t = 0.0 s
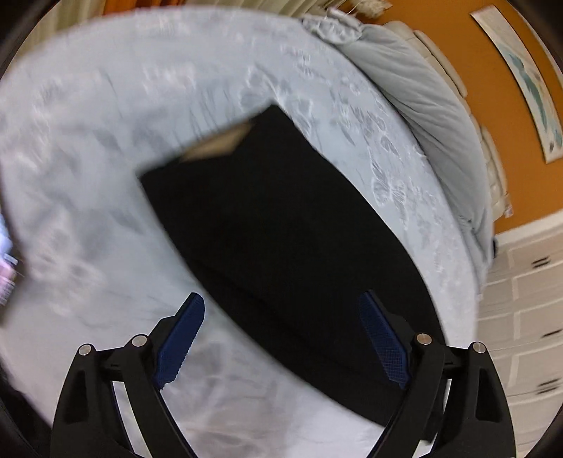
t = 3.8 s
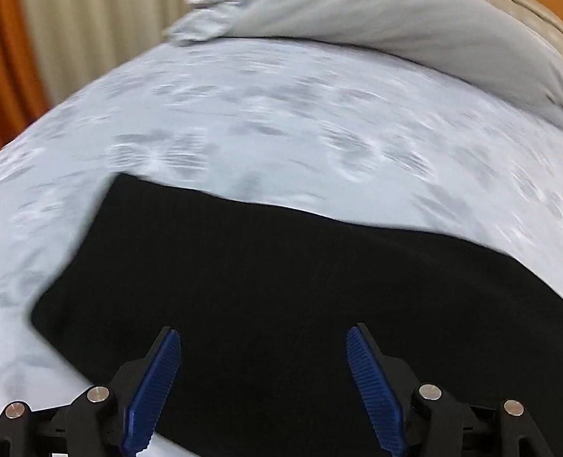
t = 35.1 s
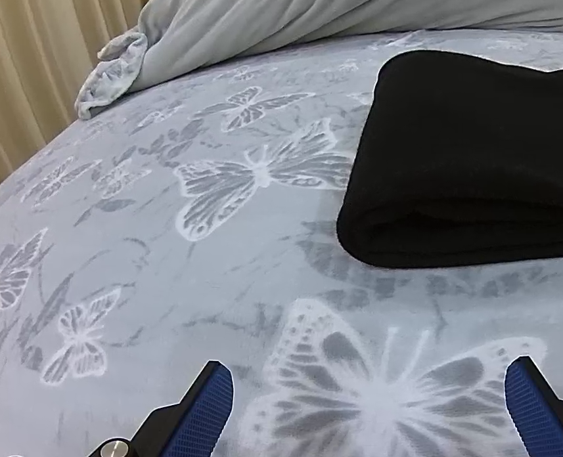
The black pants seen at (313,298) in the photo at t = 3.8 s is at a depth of 208 mm.
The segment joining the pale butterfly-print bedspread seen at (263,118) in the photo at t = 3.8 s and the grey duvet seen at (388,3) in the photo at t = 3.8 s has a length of 520 mm.
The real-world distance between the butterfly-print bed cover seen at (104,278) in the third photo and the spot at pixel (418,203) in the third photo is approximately 200 mm.
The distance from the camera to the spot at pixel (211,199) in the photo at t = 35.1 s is 296 mm.
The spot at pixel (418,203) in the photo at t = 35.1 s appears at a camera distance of 164 mm.
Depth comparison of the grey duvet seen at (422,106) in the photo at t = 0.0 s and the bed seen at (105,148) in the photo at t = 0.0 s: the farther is the grey duvet.
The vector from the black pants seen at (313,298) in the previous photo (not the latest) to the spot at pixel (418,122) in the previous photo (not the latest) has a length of 378 mm.
